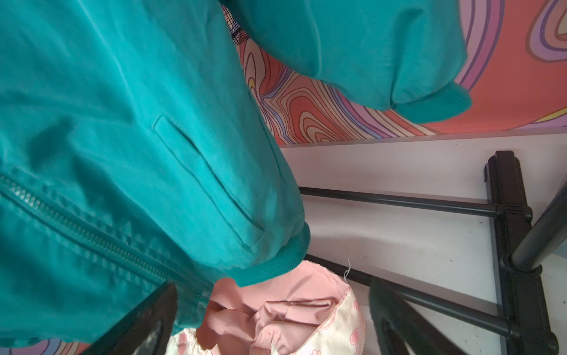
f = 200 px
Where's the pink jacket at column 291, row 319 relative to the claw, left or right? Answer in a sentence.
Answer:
To reach the pink jacket at column 291, row 319, the hand has to go right.
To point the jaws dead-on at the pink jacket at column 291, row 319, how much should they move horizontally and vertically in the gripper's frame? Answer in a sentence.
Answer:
To line the gripper up with the pink jacket at column 291, row 319 in its own frame, it should move 23 mm to the right and 201 mm down.
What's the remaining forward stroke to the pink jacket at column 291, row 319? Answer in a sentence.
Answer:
Ignoring sideways offset, the pink jacket at column 291, row 319 is ahead of the fingertips along the gripper's pointing direction by 103 mm.
